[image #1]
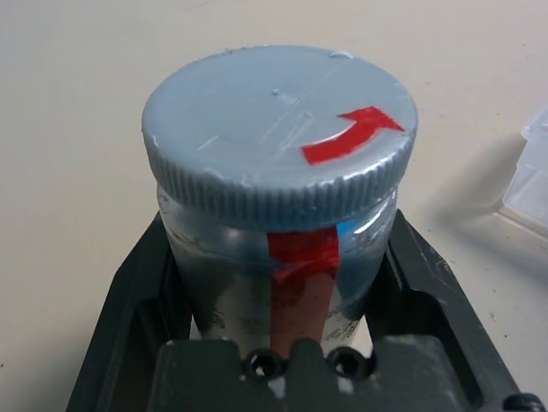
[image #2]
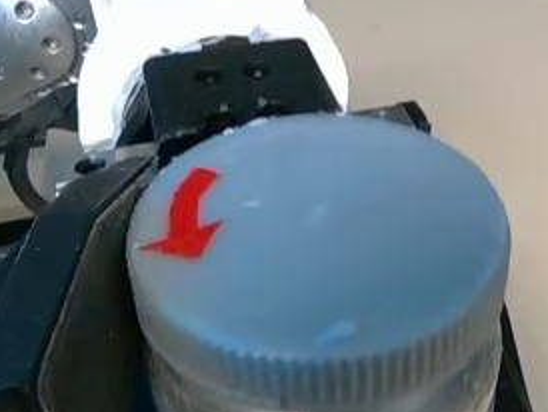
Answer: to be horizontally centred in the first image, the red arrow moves left.
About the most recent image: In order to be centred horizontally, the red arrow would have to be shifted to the right.
